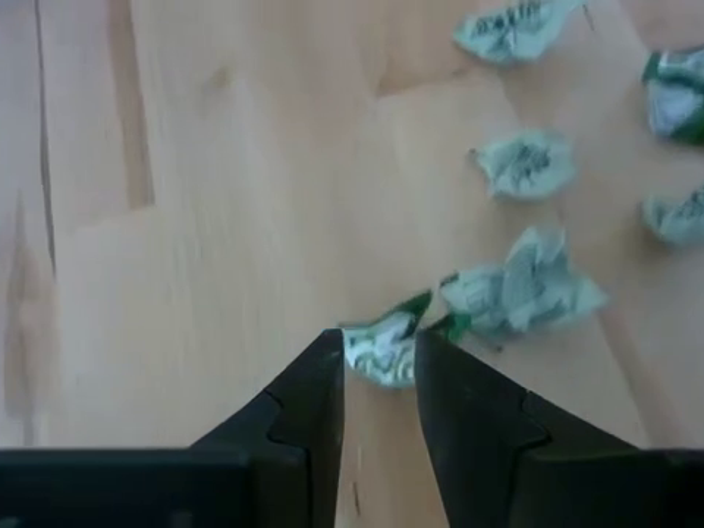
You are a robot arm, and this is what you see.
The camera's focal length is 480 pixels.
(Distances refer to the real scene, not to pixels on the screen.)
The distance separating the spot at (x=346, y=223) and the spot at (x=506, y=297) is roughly 6 centimetres.
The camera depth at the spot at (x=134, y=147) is 18 centimetres.
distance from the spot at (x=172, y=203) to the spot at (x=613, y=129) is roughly 15 centimetres
